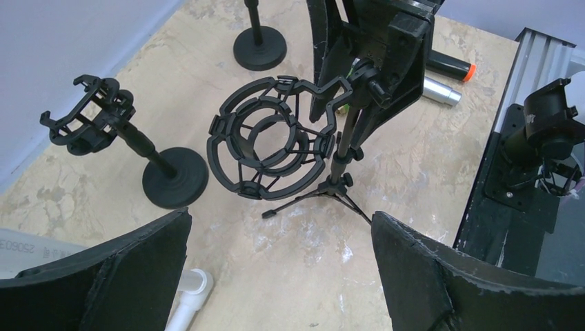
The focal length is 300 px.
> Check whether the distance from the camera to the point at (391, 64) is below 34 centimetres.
Yep.
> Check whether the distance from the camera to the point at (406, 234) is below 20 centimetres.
Yep.
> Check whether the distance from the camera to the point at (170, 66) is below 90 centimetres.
Yep.
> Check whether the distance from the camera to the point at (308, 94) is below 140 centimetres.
Yep.
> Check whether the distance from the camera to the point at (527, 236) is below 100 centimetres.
Yep.
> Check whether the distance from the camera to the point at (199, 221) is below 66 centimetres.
Yep.
